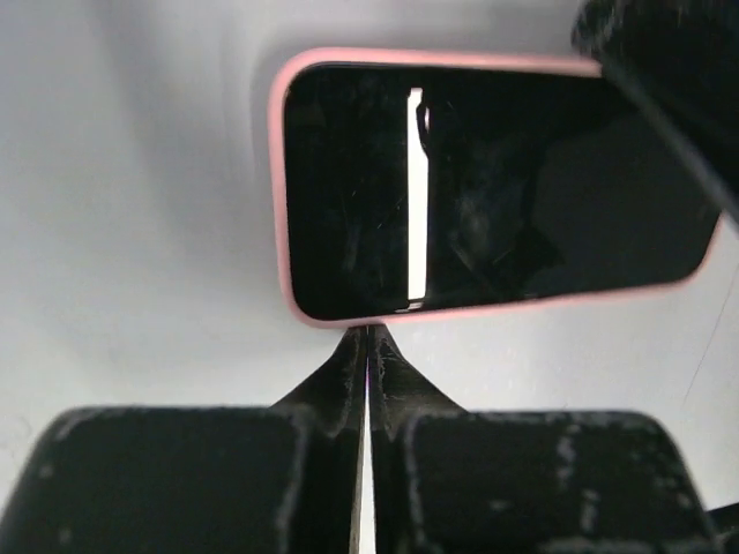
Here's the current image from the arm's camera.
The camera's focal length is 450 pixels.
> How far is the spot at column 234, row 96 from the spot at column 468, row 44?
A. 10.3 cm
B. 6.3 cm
B.
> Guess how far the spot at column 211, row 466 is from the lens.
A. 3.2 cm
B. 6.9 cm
A.
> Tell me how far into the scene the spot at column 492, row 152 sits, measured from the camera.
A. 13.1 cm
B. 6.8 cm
A.
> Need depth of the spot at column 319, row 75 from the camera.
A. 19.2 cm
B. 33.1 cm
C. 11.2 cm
C.
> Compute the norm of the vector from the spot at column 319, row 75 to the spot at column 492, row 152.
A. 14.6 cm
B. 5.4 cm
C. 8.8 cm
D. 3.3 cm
B.
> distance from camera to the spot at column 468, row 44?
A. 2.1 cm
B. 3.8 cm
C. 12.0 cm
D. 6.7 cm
C.
